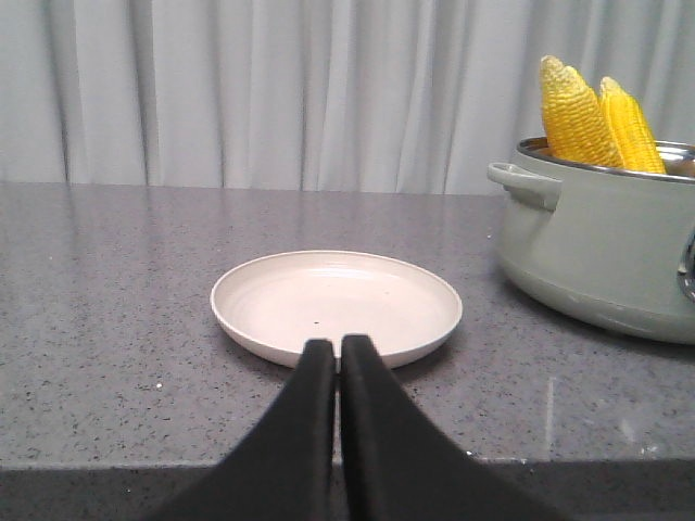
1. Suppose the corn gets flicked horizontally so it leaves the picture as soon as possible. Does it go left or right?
Right.
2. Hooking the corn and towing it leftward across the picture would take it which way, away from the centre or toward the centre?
Toward the centre.
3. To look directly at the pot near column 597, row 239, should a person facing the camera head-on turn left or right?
Left.
